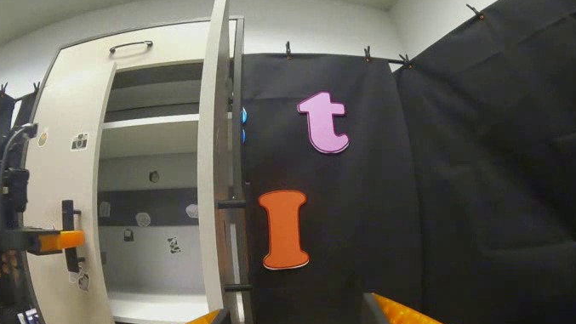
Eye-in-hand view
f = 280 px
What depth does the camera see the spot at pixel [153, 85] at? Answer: 26.0 inches
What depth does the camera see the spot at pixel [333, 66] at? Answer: 48.5 inches
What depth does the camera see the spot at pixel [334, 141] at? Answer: 42.8 inches
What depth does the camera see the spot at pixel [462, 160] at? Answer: 33.7 inches
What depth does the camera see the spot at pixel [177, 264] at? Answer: 28.5 inches
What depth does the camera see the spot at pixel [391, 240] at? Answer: 38.3 inches
